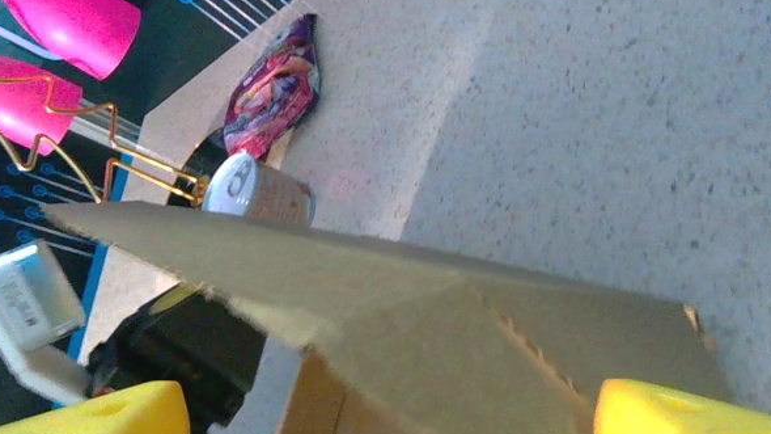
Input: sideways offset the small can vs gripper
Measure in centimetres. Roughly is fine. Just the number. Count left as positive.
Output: 11
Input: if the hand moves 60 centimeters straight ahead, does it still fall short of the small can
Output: no
